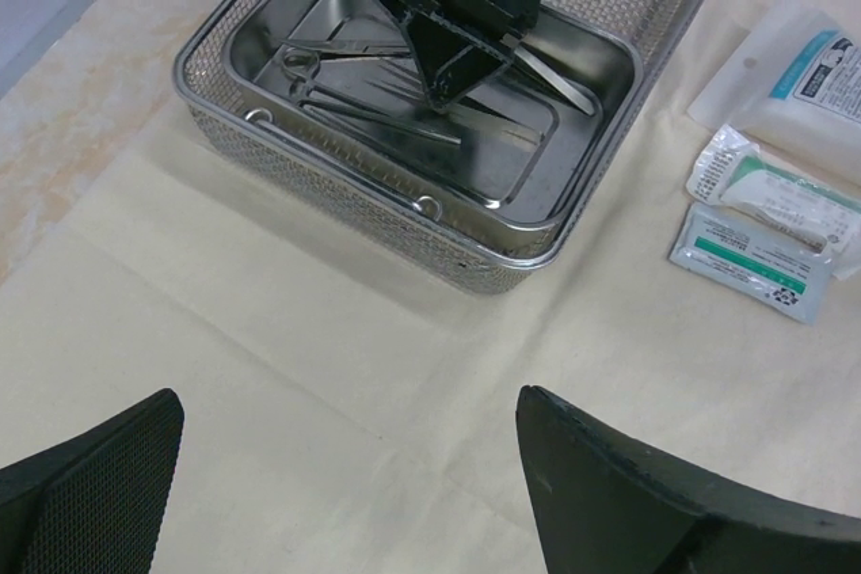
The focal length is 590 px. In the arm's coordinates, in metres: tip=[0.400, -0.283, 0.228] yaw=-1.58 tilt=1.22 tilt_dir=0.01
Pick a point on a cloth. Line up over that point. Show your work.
Cloth: pixel (349, 542)
Where the gripper would land: (363, 478)
Error right in the image ≈ -0.008 m
Error up in the image ≈ -0.035 m
Image right, in the arm's axes = (cos(yaw), sin(yaw)) = (cos(-1.58), sin(-1.58)) = (-0.009, -1.000)
Image up, in the arm's axes = (-sin(yaw), cos(yaw)) = (1.000, -0.009)
Move = error right × image right + error up × image up = -0.008 × (-0.009, -1.000) + (-0.035) × (1.000, -0.009) = (-0.035, 0.008) m
New position = tip + move = (0.400, -0.283) + (-0.035, 0.008) = (0.365, -0.275) m
Distance to move = √((-0.035)² + 0.008²) = 0.036 m
Lined up before the move (within 0.02 m)? 0.036 ≥ 0.02, so no
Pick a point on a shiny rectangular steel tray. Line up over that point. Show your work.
Shiny rectangular steel tray: pixel (476, 211)
Where the gripper would land: (363, 478)
Error right in the image ≈ 0.066 m
Error up in the image ≈ 0.141 m
Image right, in the arm's axes = (cos(yaw), sin(yaw)) = (cos(-1.58), sin(-1.58)) = (-0.009, -1.000)
Image up, in the arm's axes = (-sin(yaw), cos(yaw)) = (1.000, -0.009)
Move = error right × image right + error up × image up = 0.066 × (-0.009, -1.000) + 0.141 × (1.000, -0.009) = (0.140, -0.067) m
New position = tip + move = (0.400, -0.283) + (0.140, -0.067) = (0.540, -0.350) m
Distance to move = √(0.140² + (-0.067)²) = 0.155 m
Lined up before the move (within 0.02 m)? 0.155 ≥ 0.02, so no
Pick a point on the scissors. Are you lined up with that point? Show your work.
Scissors: pixel (301, 60)
Where the gripper would land: (363, 478)
Error right in the image ≈ -0.044 m
Error up in the image ≈ 0.292 m
Image right, in the arm's axes = (cos(yaw), sin(yaw)) = (cos(-1.58), sin(-1.58)) = (-0.009, -1.000)
Image up, in the arm's axes = (-sin(yaw), cos(yaw)) = (1.000, -0.009)
Move = error right × image right + error up × image up = -0.044 × (-0.009, -1.000) + 0.292 × (1.000, -0.009) = (0.292, 0.041) m
New position = tip + move = (0.400, -0.283) + (0.292, 0.041) = (0.692, -0.242) m
Distance to move = √(0.292² + 0.041²) = 0.295 m
Lined up (within 0.02 m)? 0.295 ≥ 0.02, so no
